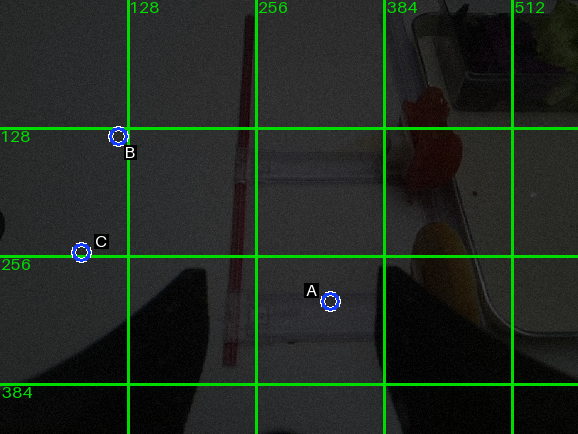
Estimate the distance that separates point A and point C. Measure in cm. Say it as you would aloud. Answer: Twenty centimetres
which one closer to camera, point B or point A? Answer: Point A
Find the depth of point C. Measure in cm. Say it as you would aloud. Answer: Thirty-six centimetres
